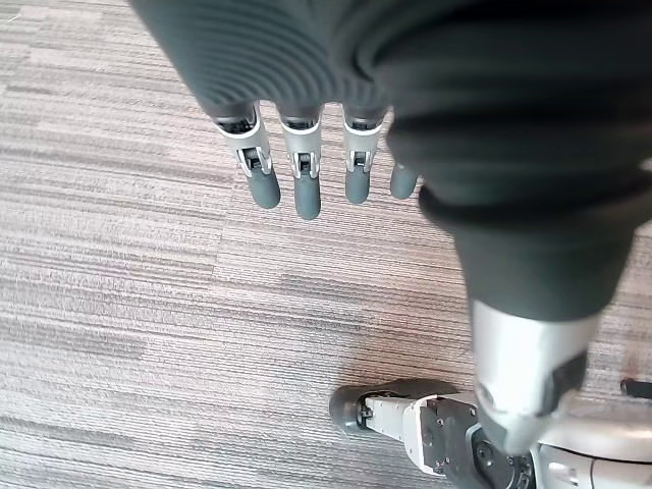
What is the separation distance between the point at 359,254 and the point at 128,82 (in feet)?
1.670

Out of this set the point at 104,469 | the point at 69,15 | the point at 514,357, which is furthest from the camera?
the point at 69,15

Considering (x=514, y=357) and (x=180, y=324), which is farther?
(x=180, y=324)

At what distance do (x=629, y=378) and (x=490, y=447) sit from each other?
0.380 meters

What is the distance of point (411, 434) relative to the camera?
28.6 centimetres

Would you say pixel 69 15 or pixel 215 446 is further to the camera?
pixel 69 15

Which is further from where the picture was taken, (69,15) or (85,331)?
(69,15)

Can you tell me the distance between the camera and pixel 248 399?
0.429m

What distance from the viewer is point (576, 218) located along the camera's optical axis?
4.6 centimetres

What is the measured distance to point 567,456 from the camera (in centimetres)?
22.0

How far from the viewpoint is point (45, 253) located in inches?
18.15

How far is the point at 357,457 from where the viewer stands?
41.7 centimetres

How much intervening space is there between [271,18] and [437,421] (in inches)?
11.88

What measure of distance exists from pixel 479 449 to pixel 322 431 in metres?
0.244

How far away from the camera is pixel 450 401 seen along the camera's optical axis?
0.268m

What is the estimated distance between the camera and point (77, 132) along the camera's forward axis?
51.1 cm

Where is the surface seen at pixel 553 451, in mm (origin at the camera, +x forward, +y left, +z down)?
(225, -162, 147)

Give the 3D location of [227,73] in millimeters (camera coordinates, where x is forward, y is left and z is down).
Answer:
(74, 26, -43)

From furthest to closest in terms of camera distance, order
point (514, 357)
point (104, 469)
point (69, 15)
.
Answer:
1. point (69, 15)
2. point (104, 469)
3. point (514, 357)

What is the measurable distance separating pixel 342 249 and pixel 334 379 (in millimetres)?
192

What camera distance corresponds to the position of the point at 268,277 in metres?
0.465

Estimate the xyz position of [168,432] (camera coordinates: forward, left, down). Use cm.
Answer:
(41.6, 22.5, 24.3)

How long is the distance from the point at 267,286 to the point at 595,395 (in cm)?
50.3
